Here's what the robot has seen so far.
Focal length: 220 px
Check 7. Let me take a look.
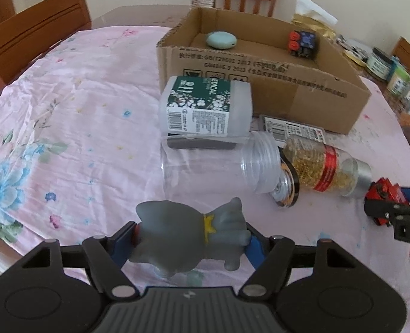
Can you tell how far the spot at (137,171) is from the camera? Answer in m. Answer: About 0.200 meters.
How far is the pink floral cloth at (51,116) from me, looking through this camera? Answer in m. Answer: About 0.235 meters.
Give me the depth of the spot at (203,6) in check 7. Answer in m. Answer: About 0.478 meters.
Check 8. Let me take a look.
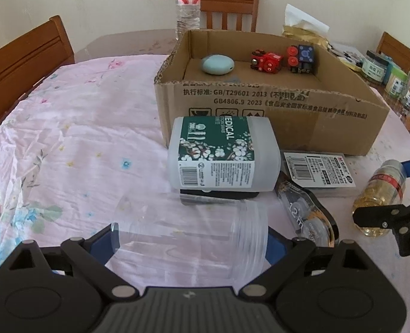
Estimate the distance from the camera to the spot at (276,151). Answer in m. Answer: About 0.159 meters.
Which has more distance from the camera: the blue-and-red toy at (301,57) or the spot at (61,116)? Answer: The blue-and-red toy at (301,57).
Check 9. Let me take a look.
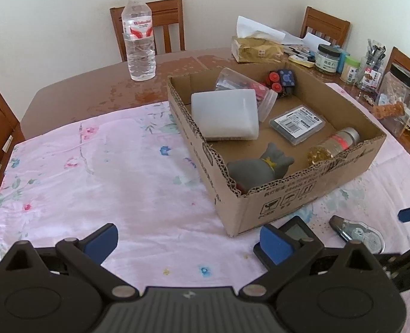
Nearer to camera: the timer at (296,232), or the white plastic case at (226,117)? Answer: The timer.
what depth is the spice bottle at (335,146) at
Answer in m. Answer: About 0.239 meters.
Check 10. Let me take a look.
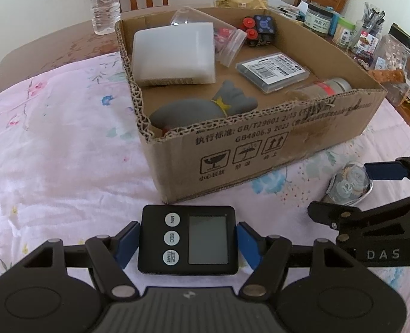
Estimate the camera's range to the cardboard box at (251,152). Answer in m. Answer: About 0.151 meters.
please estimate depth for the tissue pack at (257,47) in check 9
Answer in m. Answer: About 0.518 meters.
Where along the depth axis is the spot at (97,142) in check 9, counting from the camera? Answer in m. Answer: About 0.321 meters.
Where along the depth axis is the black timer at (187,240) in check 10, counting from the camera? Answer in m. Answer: About 0.142 meters.
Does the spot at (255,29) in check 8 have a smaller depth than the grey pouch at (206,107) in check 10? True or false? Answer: False.
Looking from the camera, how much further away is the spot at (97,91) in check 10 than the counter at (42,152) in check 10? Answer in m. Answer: About 0.061 meters.
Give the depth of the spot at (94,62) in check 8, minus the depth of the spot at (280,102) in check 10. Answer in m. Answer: 0.185 meters.
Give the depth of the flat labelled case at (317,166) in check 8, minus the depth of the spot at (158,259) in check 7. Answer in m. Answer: 0.090 meters.
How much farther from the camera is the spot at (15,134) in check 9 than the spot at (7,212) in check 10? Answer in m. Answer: 0.217 meters.
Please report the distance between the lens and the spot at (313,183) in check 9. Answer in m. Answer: About 0.209 meters.
